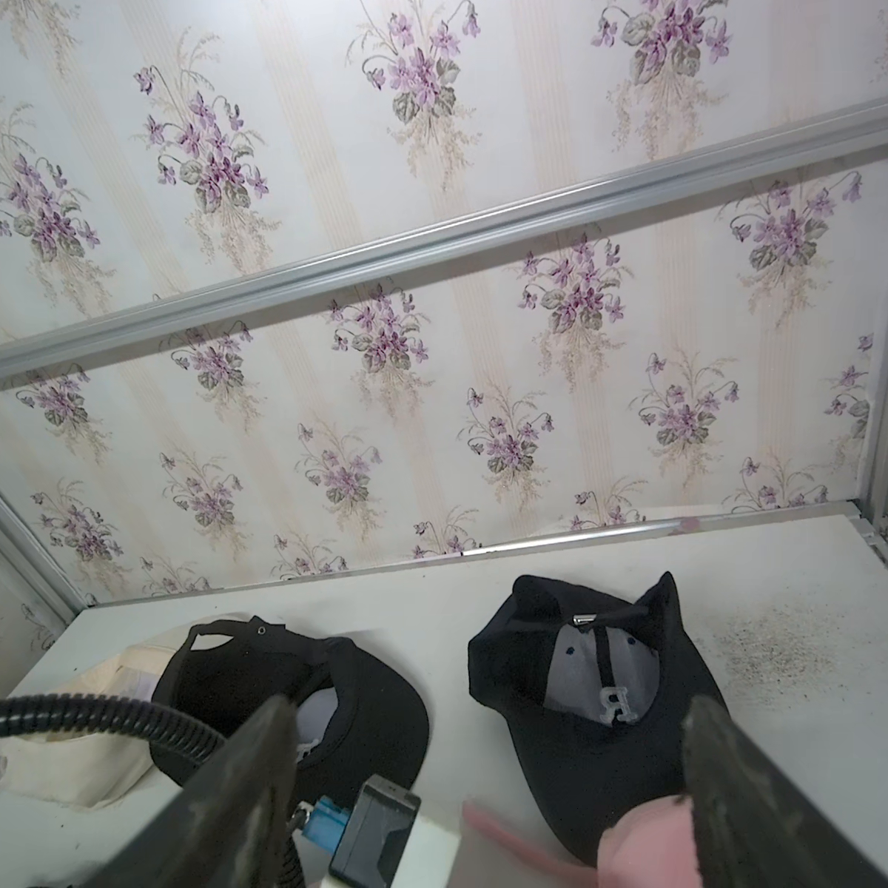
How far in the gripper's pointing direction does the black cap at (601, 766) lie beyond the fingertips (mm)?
192 mm
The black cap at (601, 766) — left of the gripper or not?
No
